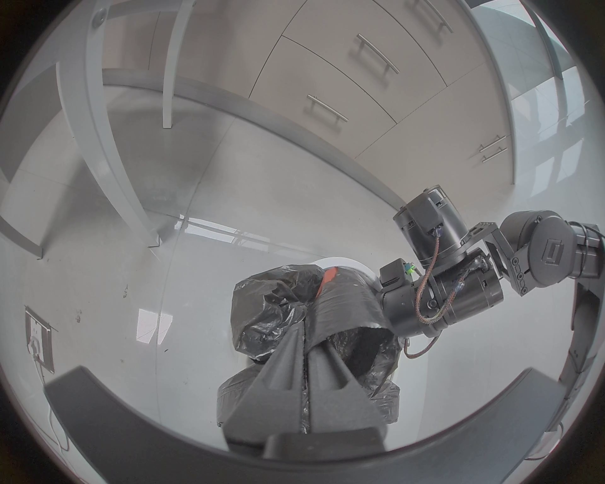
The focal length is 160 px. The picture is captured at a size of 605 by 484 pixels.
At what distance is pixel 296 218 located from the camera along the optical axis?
50.3cm

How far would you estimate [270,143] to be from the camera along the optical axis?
54.4 centimetres

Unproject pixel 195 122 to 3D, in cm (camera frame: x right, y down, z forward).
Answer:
(-35.1, -39.1, 39.6)

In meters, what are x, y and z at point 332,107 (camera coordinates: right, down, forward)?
(0.096, -0.434, 0.429)

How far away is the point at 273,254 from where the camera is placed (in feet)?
1.390

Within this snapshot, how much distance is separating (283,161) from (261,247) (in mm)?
341

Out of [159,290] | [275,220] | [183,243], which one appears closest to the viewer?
[159,290]

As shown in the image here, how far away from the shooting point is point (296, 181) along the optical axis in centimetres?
55.4

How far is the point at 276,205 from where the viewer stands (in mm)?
478

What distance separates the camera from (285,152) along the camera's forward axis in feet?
1.873

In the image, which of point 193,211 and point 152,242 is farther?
point 193,211

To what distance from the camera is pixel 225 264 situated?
1.138 feet

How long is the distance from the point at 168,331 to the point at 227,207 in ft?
1.025

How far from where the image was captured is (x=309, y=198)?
1.852 feet

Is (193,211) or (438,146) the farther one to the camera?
(438,146)

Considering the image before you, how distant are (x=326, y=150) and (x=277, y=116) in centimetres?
24.4

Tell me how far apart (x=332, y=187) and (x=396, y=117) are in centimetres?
36.4

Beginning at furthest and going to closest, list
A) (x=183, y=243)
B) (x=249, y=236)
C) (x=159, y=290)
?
(x=249, y=236) → (x=183, y=243) → (x=159, y=290)

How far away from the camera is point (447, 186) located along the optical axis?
0.649 metres

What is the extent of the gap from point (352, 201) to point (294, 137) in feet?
1.229

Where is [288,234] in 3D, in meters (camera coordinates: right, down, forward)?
(-0.043, -0.023, 0.469)

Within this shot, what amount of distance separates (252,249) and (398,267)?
1.062 feet

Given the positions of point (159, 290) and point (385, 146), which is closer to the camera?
point (159, 290)
